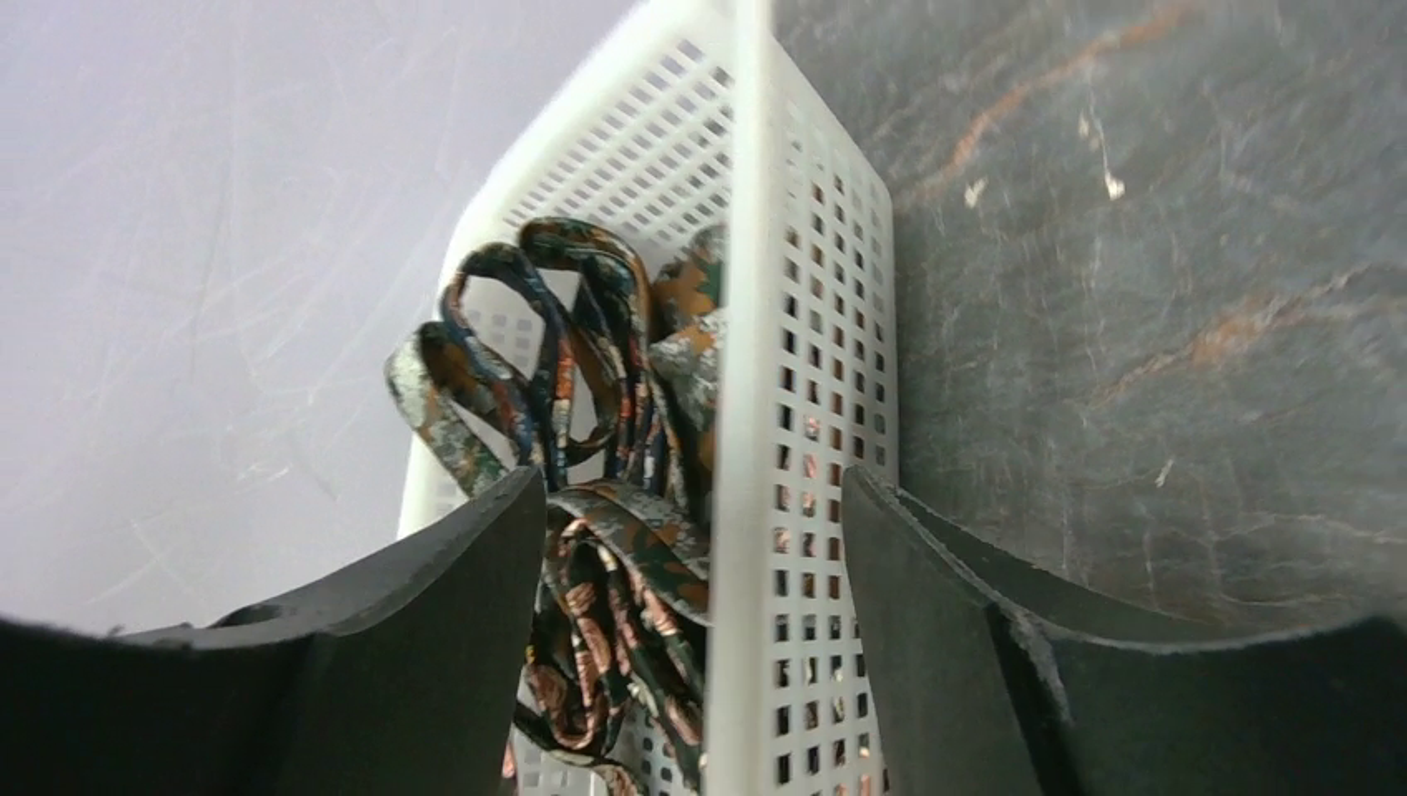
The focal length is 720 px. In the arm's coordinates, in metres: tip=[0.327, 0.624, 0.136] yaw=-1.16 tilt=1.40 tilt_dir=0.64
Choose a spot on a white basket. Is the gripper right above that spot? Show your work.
White basket: at (686, 106)
Where the gripper would land: (730, 489)
Error right in the image ≈ -0.048 m
Error up in the image ≈ 0.162 m
Image right, in the arm's axes = (cos(yaw), sin(yaw)) = (cos(-1.16), sin(-1.16)) = (0.399, -0.917)
Image up, in the arm's axes = (-sin(yaw), cos(yaw)) = (0.917, 0.399)
Move = error right × image right + error up × image up = -0.048 × (0.399, -0.917) + 0.162 × (0.917, 0.399) = (0.129, 0.109) m
Target = tip + move = (0.327, 0.624) + (0.129, 0.109) = (0.456, 0.733) m
Distance to move = √(0.129² + 0.109²) = 0.169 m
Lined up (within 0.02 m)? 0.169 ≥ 0.02, so no
